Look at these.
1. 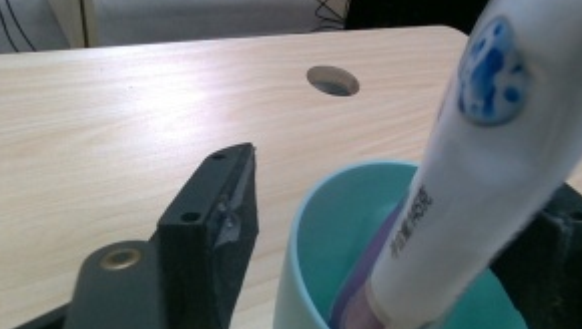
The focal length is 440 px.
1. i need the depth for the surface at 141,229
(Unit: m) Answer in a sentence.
From the lens, the surface at 141,229 is about 0.240m away.
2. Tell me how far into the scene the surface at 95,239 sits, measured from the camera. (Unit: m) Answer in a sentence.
Along the camera's viewing axis, the surface at 95,239 is 0.231m out.
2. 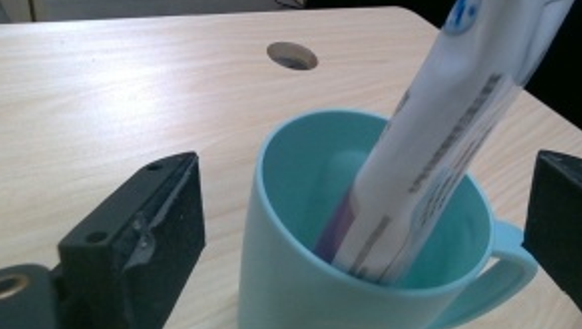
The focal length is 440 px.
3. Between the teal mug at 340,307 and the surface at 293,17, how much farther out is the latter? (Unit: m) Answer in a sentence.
The surface at 293,17 sits deeper in the scene than the teal mug at 340,307, by 0.347m.
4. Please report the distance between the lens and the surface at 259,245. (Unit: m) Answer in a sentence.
The photo places the surface at 259,245 at a depth of 0.144m.
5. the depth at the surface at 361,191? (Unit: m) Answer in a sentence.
The camera sees the surface at 361,191 at a depth of 0.109m.
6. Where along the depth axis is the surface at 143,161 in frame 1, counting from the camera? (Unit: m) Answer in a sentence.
The camera is separated from the surface at 143,161 in frame 1 by 0.277m.
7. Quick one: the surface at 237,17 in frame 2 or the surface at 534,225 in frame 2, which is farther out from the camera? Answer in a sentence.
Out of the surface at 534,225 in frame 2 and the surface at 237,17 in frame 2, the one further from the camera is the surface at 237,17 in frame 2.
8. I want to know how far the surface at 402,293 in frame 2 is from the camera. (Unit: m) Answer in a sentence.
The distance between the lens and the surface at 402,293 in frame 2 is 0.121m.
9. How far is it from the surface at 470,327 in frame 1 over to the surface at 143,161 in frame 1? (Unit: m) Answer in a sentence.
The surface at 470,327 in frame 1 and the surface at 143,161 in frame 1 sit about 0.206m from each other.
